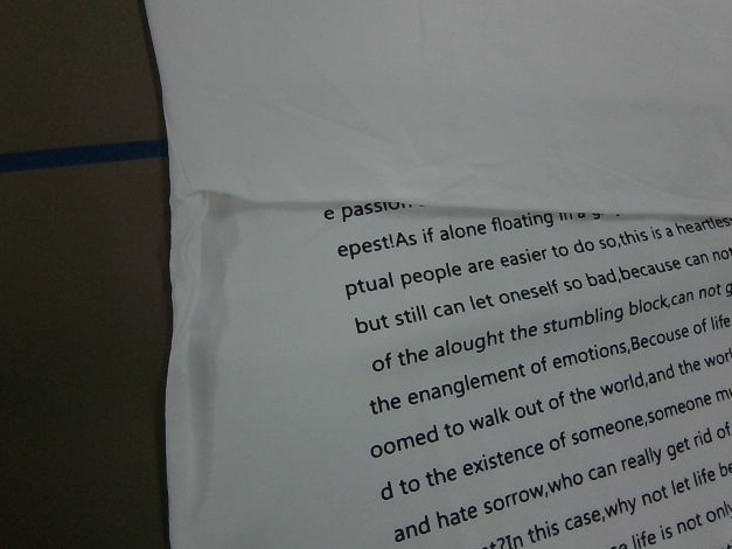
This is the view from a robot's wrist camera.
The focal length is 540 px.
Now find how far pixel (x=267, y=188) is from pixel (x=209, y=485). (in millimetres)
158
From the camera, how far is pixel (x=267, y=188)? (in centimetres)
30.4
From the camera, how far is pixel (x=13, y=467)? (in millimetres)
254
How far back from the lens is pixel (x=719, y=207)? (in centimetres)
37.5
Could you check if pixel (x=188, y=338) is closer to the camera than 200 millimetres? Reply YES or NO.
NO.
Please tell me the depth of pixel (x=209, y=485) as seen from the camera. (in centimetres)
27.0
